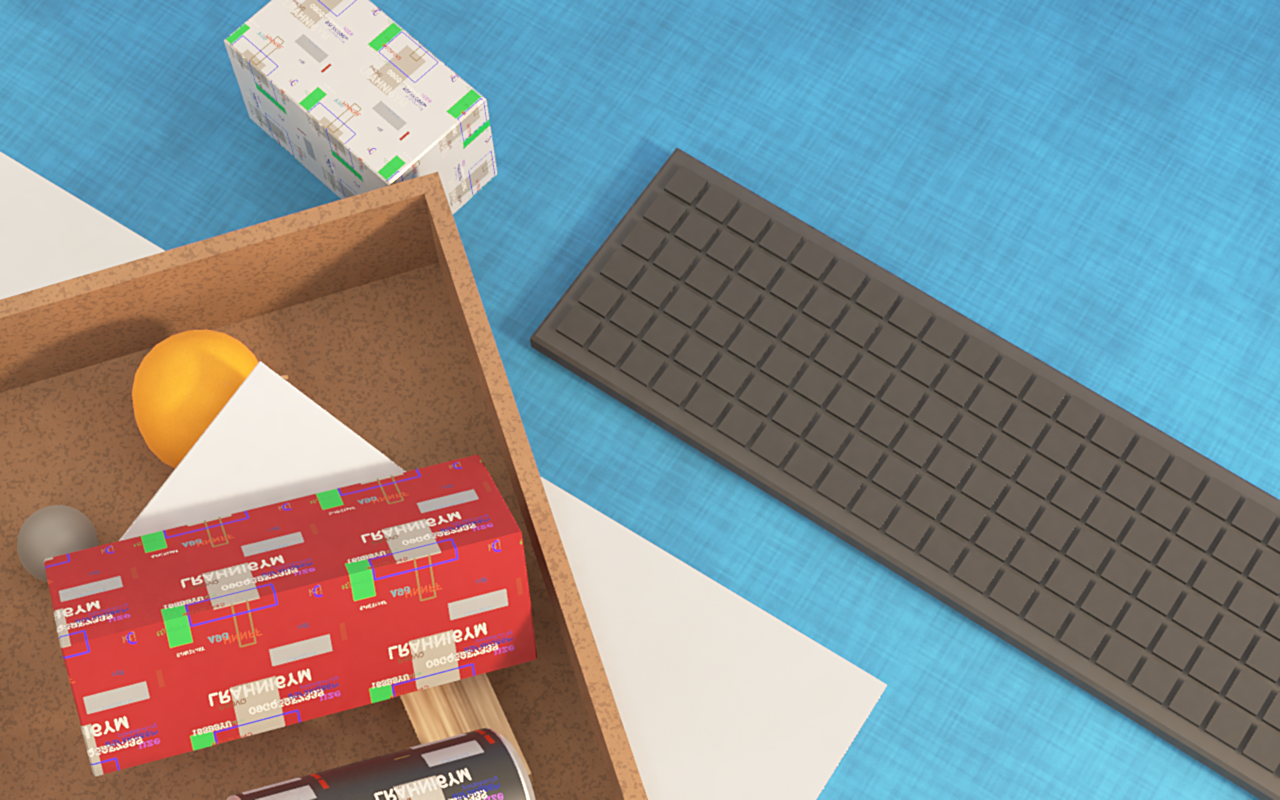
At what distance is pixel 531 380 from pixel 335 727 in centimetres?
19.8

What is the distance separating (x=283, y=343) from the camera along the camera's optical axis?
44.60 inches

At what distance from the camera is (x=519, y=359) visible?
113.3 cm

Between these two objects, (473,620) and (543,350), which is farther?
(543,350)

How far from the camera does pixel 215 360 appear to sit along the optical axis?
3.469 ft

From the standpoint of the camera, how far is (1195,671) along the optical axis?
1.046 m

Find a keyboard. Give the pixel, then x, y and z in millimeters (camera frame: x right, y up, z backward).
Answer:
(943, 458), at (145, -28, -1090)

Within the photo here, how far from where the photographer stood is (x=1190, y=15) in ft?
3.961

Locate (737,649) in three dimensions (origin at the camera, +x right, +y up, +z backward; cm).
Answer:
(4.6, -11.7, -106.9)

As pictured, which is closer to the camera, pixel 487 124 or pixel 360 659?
pixel 360 659

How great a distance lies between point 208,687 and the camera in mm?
974

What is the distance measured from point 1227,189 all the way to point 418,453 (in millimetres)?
433

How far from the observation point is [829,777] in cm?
104.4

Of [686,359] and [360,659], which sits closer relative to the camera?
[360,659]

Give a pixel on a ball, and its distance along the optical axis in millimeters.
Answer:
(53, 537), 1055 millimeters

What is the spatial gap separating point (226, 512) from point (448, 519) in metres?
0.112

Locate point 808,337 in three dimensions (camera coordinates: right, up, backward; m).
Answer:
(0.083, 0.031, -1.117)

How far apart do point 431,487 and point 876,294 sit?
250 millimetres

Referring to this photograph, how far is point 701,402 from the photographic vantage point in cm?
110.4
